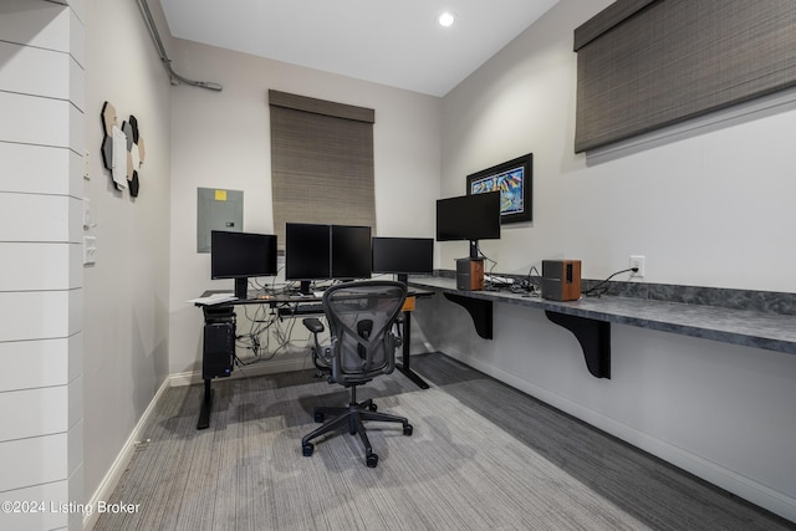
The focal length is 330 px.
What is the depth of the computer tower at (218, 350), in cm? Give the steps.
Edges: (218, 322), (218, 378)
Real size ~ 37.4 cm
Apparent size = 378 - 322 = 56 px
Depth = focal length * real size / apparent size = 330 * 37.4 / 56 = 220.4 cm
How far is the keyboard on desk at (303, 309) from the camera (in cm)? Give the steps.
Edges: (277, 310), (323, 308)
Real size ~ 32.0 cm
Apparent size = sqrt((323 - 277)**2 + (310 - 308)**2) = 46 px
Depth = focal length * real size / apparent size = 330 * 32.0 / 46 = 229.6 cm
